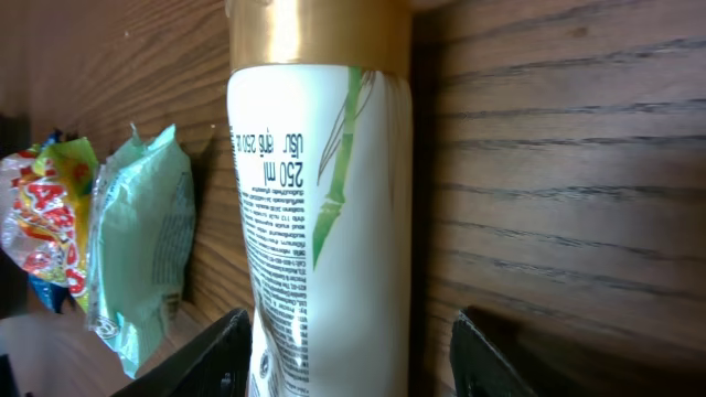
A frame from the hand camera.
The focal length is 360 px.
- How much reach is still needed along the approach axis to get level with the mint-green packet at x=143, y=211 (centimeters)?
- ~8cm
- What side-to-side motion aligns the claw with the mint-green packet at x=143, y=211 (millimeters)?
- left 98mm
